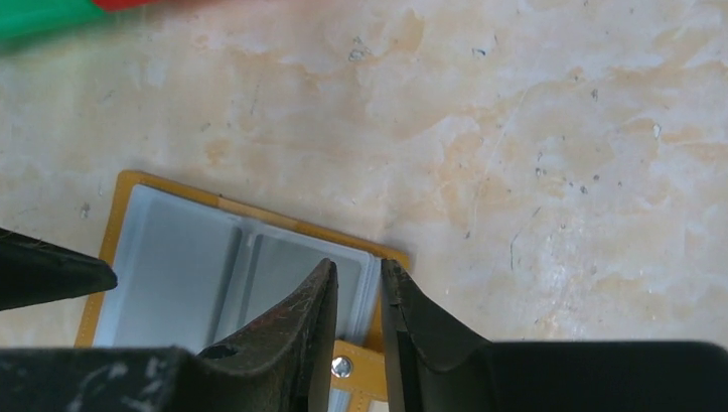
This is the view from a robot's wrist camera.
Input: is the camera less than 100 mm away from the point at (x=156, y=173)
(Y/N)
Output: N
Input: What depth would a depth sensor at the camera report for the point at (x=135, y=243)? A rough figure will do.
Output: approx. 223 mm
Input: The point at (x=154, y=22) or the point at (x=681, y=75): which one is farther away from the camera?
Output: the point at (x=154, y=22)
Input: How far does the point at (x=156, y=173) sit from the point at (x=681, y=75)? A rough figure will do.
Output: approx. 256 mm
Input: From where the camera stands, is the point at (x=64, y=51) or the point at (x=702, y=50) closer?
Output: the point at (x=702, y=50)
